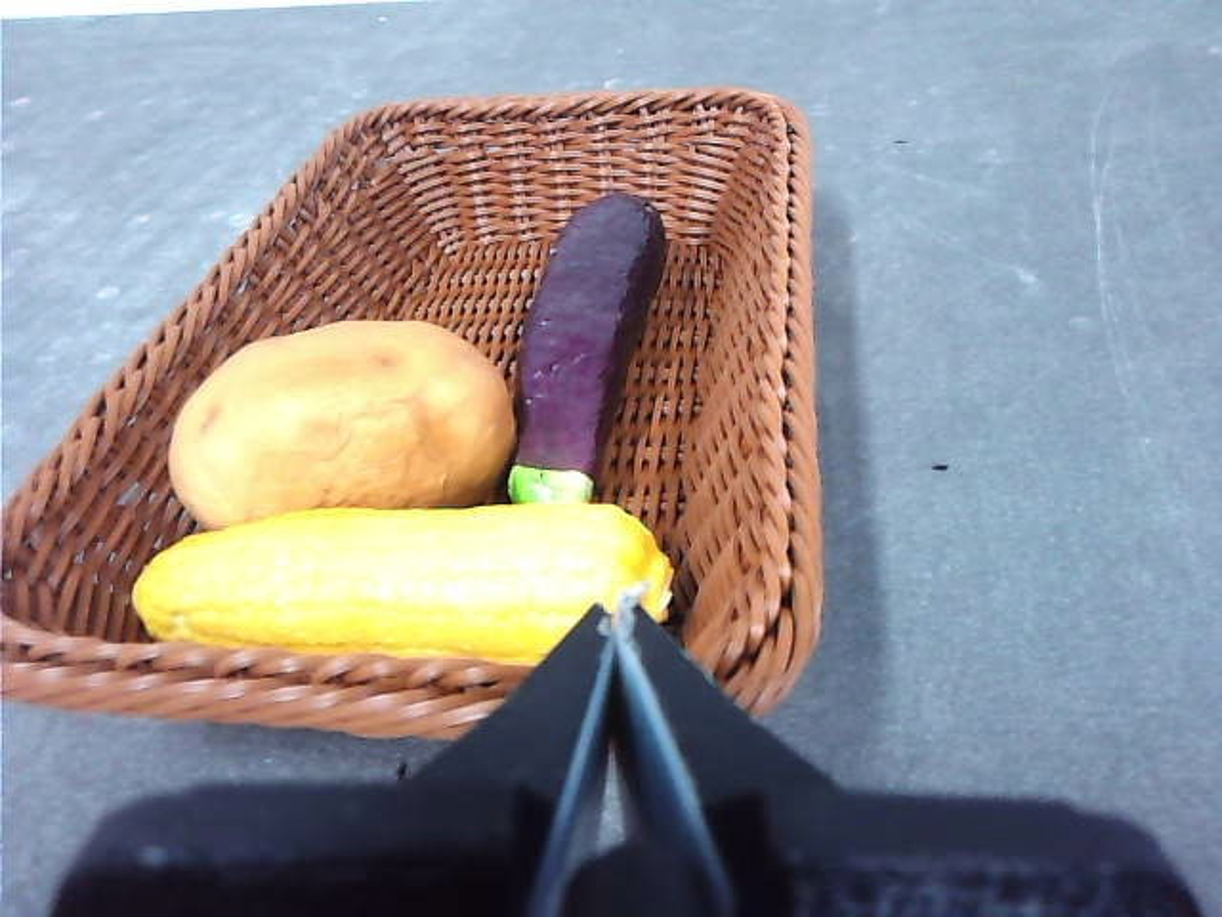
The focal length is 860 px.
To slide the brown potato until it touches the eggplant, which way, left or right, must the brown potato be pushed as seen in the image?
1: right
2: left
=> 1
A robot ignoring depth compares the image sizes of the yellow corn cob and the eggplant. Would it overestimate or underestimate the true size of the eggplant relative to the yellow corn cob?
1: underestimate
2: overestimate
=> 1
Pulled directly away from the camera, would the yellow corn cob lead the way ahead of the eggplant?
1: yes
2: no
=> 2
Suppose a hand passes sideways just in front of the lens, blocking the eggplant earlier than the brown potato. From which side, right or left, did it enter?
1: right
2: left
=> 1
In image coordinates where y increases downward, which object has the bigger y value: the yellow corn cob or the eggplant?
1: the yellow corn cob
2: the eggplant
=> 1
